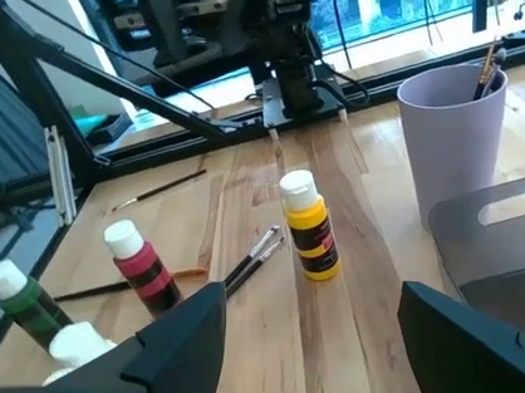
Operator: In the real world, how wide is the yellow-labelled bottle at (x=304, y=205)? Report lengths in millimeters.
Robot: 32 mm
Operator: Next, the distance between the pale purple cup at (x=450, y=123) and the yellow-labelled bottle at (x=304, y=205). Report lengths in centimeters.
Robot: Close to 11.8 cm.
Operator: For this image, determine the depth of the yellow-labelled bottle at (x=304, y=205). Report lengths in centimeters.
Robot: 31.3 cm or so.
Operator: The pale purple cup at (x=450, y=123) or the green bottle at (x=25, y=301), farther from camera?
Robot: I think the green bottle.
